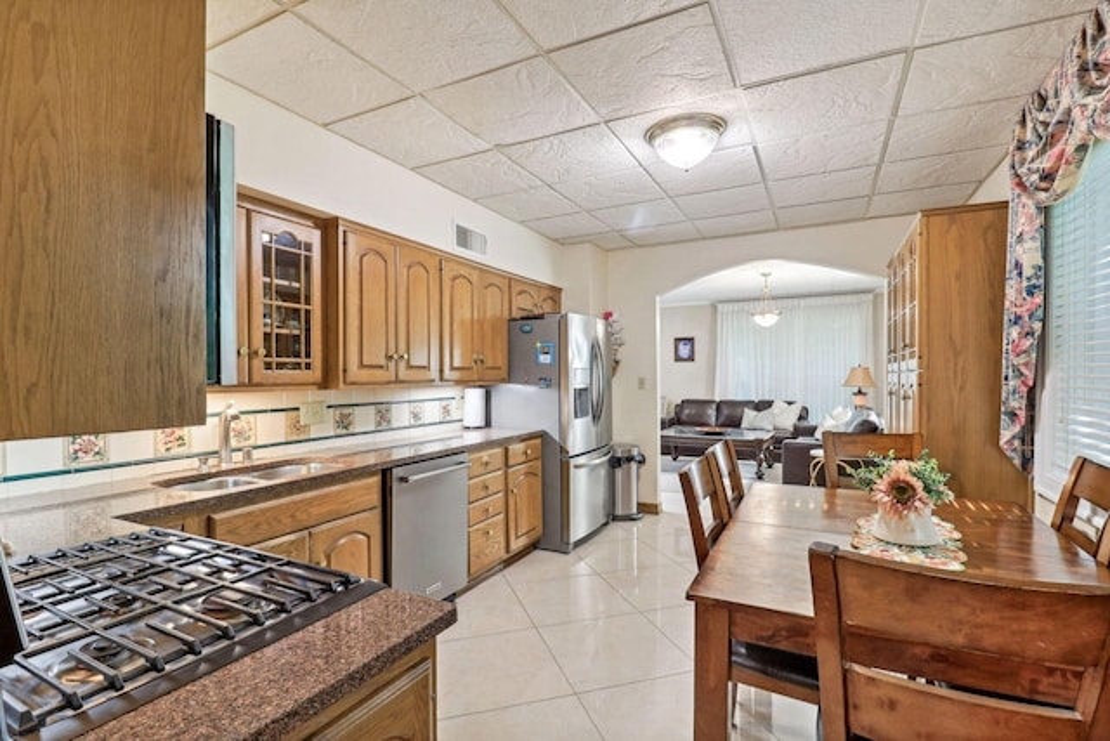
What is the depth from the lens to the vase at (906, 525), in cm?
155.9
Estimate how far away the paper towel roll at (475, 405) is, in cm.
397.3
